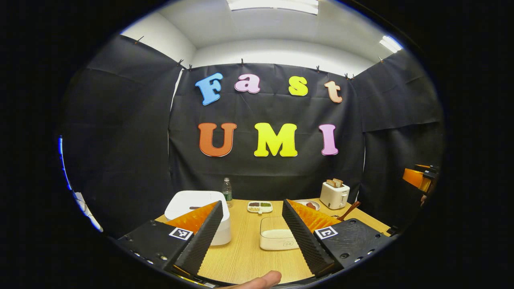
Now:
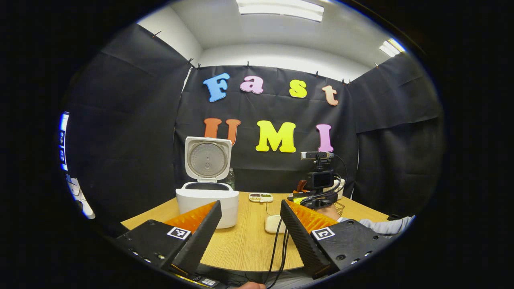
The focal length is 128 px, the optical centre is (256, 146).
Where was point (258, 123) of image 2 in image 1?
[256, 125]
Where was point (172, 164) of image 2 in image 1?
[169, 172]
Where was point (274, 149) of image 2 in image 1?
[273, 154]
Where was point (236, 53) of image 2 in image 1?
[230, 51]
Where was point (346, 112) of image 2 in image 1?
[351, 109]
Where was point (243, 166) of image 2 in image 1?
[242, 173]
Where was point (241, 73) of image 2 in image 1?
[235, 72]
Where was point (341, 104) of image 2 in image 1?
[346, 101]
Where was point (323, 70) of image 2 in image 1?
[324, 65]
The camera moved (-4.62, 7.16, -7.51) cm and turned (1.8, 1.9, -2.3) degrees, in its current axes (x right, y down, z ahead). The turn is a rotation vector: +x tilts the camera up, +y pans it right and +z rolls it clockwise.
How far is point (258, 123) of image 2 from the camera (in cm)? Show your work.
Same point in image 1: (256, 125)
Lens distortion: small
Without the rotation = (256, 125) rotated by (-1.8, -1.9, 2.3) degrees = (253, 129)
Disparity in y = 129 − 123 = 6 px, too small to triangulate
Depth by eye ≈ 104.3 cm
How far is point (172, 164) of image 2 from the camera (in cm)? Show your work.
Same point in image 1: (169, 172)
Lens distortion: too large to triangulate
Depth by eye ≈ 92.1 cm
